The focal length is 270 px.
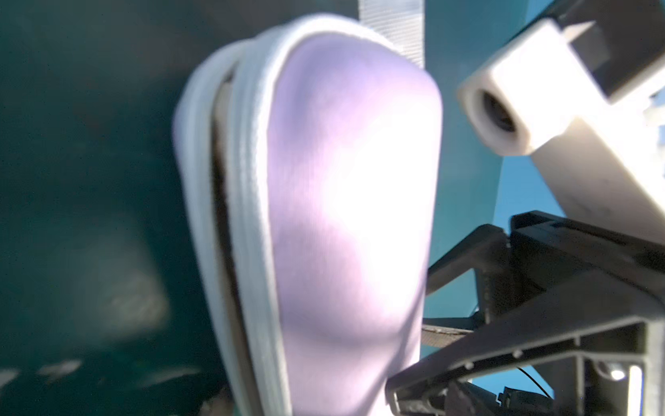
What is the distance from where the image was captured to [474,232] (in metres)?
0.15

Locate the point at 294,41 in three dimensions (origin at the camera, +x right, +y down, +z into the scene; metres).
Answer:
(-0.008, -0.035, 0.064)

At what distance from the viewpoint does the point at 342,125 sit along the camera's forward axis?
6.3 cm

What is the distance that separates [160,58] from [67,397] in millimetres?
76

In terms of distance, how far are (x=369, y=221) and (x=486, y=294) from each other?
0.351ft

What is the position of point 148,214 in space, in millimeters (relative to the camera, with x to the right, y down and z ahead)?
(-46, 2, 68)

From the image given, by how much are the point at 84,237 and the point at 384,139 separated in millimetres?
73

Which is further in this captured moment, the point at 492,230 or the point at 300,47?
the point at 492,230

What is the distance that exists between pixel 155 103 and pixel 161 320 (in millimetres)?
53

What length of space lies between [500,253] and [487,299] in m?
0.03

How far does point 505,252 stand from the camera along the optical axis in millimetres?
137

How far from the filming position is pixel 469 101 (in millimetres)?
88

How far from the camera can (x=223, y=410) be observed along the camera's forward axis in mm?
82

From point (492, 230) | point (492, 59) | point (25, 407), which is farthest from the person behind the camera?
point (492, 230)

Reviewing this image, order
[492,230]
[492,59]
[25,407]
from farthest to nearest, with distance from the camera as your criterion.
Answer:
1. [492,230]
2. [492,59]
3. [25,407]

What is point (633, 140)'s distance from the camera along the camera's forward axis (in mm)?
73

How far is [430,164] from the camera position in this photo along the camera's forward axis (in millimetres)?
91

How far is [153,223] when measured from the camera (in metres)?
0.07

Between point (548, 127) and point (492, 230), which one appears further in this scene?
point (492, 230)

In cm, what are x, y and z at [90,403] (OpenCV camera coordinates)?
(-5.9, 4.4, 6.3)

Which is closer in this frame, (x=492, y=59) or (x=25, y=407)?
(x=25, y=407)

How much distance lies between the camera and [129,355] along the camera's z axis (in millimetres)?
69

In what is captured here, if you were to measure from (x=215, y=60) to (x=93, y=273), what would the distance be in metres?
0.06
